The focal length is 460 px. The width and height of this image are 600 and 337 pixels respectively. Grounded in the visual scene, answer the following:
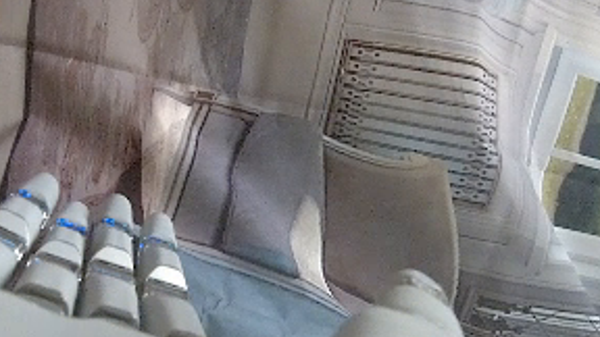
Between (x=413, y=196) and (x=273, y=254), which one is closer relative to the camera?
(x=273, y=254)

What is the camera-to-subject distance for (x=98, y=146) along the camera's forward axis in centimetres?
47.8

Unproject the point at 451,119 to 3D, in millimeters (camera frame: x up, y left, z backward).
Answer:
(46, -151, -551)

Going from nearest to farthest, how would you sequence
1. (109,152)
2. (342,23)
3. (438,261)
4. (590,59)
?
(109,152) < (342,23) < (438,261) < (590,59)

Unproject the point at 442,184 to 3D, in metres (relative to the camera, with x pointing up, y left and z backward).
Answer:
(-0.018, -0.149, -0.564)

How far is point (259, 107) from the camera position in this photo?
1.808 ft

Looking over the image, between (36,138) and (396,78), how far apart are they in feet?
1.295

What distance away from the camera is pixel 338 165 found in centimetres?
56.5

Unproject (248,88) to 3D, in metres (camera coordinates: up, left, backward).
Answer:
(0.086, 0.062, -0.547)

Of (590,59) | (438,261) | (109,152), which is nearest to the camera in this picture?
(109,152)

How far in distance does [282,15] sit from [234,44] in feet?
0.194

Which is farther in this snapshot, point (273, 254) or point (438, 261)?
point (438, 261)

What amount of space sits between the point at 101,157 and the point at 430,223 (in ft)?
1.242

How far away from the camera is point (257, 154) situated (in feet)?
1.811

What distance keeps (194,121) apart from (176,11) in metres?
0.119

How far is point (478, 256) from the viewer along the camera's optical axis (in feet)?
1.911

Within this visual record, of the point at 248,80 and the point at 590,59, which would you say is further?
the point at 590,59

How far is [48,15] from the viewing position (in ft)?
1.549

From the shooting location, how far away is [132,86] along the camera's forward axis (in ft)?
1.654

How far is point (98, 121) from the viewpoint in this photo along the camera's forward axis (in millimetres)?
482

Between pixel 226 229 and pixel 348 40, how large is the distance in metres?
0.231

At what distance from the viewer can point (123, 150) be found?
0.483 m

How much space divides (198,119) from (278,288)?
0.200 meters
